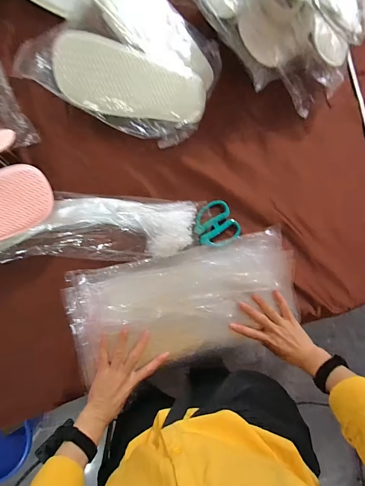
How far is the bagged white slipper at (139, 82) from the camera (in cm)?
53.0
